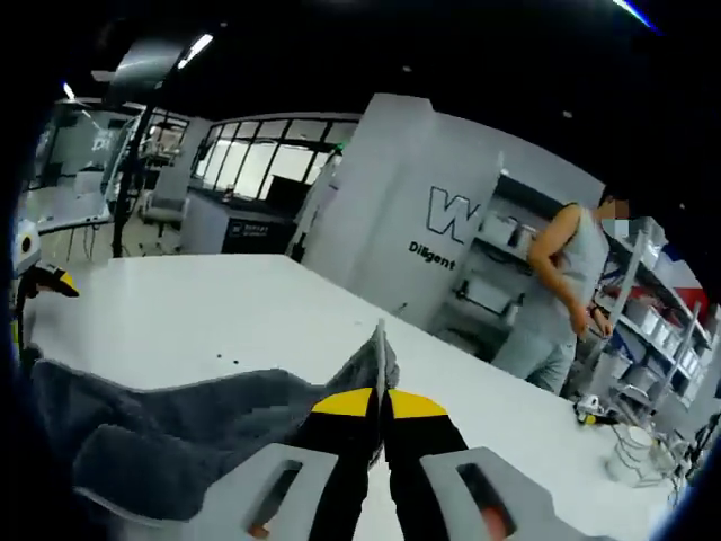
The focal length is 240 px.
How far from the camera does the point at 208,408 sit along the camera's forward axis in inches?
8.43

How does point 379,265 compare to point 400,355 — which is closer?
point 400,355

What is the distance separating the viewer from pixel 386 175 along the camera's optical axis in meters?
2.32

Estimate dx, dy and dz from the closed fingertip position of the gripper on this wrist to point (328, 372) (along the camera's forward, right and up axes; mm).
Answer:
(298, -98, -118)

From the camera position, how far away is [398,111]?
217.1cm

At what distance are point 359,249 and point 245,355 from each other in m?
2.18

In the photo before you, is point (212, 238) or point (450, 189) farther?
point (450, 189)

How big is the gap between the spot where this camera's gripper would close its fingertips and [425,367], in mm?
492

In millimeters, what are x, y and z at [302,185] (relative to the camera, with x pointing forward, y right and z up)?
(3212, -1055, 1419)

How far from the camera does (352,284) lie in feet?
8.67

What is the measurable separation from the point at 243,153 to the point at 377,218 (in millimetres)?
3684

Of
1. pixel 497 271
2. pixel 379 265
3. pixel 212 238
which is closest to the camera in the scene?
pixel 212 238

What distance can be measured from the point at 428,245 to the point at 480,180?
35.16 inches

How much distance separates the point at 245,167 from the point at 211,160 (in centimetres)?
162.1

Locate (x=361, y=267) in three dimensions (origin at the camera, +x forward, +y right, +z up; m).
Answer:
(2.647, -0.142, 0.152)

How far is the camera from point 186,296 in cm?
42.3

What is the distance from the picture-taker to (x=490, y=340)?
2.15 m

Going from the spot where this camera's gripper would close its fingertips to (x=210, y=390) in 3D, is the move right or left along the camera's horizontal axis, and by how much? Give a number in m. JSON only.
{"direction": "left", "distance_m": 0.238}

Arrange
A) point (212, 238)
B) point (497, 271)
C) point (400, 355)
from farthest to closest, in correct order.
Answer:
point (497, 271)
point (212, 238)
point (400, 355)

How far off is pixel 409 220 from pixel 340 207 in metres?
0.76

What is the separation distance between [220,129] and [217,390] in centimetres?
674.1

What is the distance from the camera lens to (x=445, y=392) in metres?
0.49

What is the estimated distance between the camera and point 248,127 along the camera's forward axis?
12.626 ft

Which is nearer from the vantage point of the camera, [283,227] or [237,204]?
[237,204]

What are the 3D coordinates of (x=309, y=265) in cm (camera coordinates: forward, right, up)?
(270.3, -75.2, 18.6)

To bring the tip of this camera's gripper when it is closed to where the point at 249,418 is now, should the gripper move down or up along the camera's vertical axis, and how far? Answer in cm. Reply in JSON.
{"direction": "down", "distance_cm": 10.8}

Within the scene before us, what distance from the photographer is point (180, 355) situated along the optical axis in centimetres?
27.9
